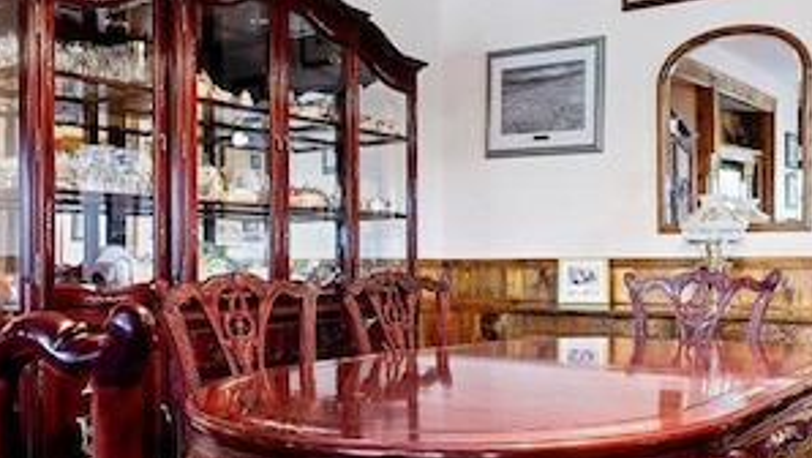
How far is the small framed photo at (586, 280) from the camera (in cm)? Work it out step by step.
Endpoints: (556, 284), (610, 284)
Actual size ≈ 24.0 cm
Size in pixels = 610 − 556 = 54 px
Focal length ≈ 900 px
Distance = focal length × actual size / size in pixels = 900 × 24.0 / 54 = 400.0 cm
